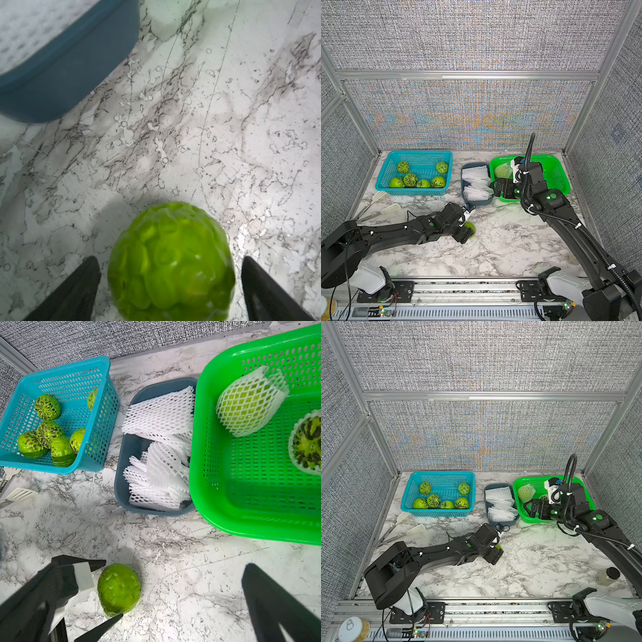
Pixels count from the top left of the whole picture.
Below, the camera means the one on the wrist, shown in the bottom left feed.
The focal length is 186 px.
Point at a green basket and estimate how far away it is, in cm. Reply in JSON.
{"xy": [299, 528], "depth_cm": 20.1}
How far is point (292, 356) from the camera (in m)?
0.272
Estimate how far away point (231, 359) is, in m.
0.292
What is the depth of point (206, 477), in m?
0.278
